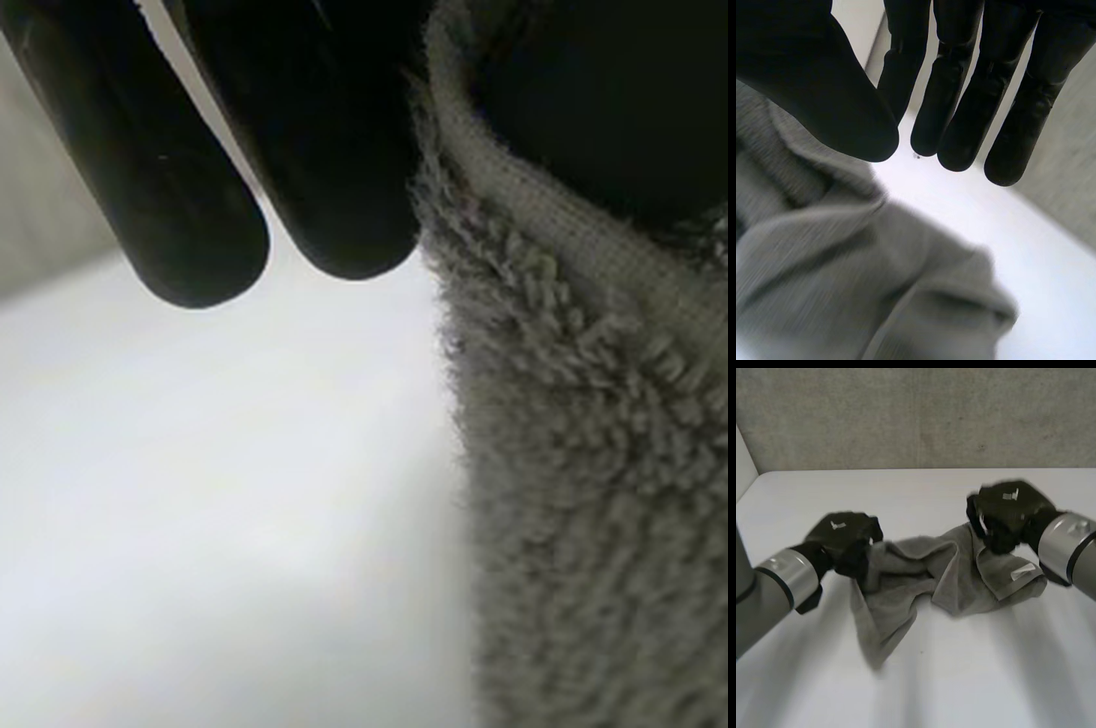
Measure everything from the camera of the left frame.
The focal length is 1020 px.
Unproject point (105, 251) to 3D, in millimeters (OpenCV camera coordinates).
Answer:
(-170, -76, 695)

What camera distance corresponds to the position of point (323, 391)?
1.539 ft

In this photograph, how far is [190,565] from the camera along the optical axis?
1.257 ft

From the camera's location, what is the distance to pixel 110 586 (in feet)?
1.261

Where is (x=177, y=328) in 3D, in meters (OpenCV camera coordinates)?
(-0.099, -0.020, 0.563)

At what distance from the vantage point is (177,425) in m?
0.473

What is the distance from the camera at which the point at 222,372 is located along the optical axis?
507 millimetres

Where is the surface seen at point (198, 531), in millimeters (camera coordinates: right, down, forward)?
(-61, 63, 400)

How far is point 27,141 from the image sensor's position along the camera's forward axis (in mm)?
652

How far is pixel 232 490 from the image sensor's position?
419mm

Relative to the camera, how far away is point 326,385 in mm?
471

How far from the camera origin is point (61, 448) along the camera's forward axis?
1.581 feet

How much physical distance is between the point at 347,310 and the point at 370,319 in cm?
1.7
